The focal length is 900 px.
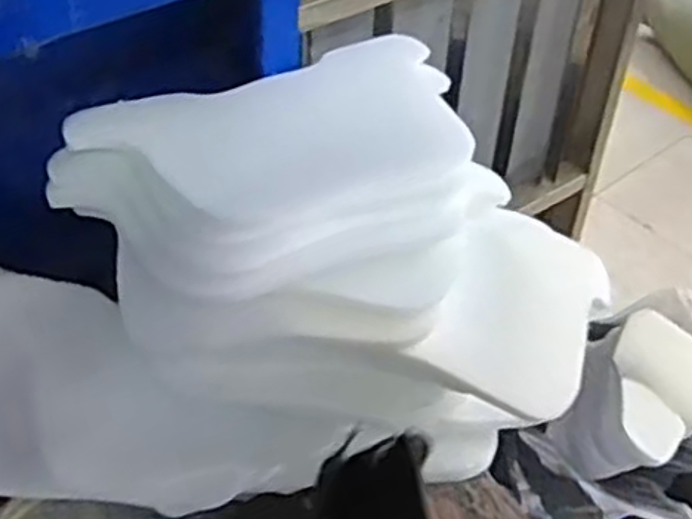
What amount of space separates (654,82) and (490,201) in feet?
5.518

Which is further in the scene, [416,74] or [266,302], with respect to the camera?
[416,74]

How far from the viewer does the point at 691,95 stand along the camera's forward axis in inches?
80.62

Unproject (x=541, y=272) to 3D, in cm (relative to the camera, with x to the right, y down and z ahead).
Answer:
(12.0, 0.6, 57.4)

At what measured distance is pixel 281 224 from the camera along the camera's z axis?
0.491 m

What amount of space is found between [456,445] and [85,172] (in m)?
0.281

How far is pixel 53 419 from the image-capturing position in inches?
22.06

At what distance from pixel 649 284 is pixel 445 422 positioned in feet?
4.121

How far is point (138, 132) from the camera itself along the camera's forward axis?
51.5 centimetres

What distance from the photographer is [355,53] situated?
0.621 m

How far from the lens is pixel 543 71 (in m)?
1.072

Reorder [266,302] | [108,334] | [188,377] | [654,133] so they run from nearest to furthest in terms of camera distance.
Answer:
[266,302], [188,377], [108,334], [654,133]

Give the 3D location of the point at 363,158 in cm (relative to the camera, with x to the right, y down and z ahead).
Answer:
(1.0, -6.1, 53.8)

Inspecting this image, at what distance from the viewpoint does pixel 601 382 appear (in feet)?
2.806

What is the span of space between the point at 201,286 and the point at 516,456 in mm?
425

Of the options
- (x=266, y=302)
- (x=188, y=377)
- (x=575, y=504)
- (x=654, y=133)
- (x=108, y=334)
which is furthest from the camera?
(x=654, y=133)

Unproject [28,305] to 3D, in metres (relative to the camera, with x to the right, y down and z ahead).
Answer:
(-0.202, 0.029, 0.564)

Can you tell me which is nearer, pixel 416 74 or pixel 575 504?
pixel 416 74

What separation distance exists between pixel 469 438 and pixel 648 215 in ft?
4.341

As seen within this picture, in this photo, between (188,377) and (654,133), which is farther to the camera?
(654,133)

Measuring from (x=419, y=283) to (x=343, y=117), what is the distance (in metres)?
0.128

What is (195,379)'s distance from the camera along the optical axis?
20.61 inches

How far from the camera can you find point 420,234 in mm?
509
